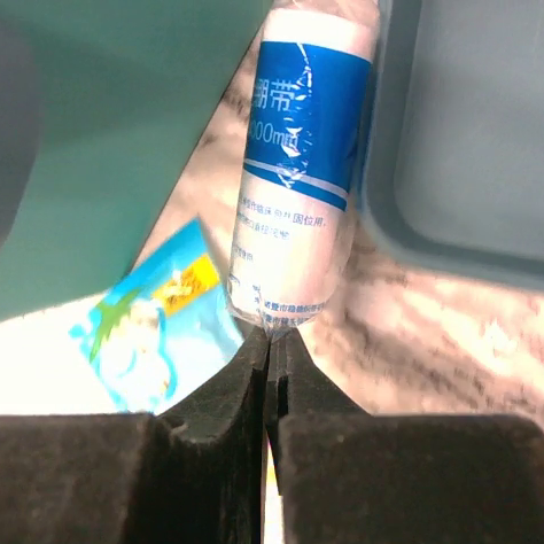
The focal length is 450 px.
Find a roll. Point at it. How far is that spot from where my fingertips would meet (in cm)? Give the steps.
Where the fingertips would meet: pixel (274, 333), depth: about 14.9 cm
Roll: pixel (298, 172), depth: about 11.7 cm
Forward = object depth - fingertip depth = 11.7 - 14.9 = -3.2 cm
Right of the fingertips: about 0.8 cm
Down from the fingertips: about -4.5 cm
Distance = sqrt(forward^2 + right^2 + down^2) = sqrt((-3.2)^2 + 0.8^2 + (-4.5)^2) = 5.6 cm
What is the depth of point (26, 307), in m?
0.17
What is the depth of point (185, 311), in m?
0.19
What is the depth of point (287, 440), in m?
0.03
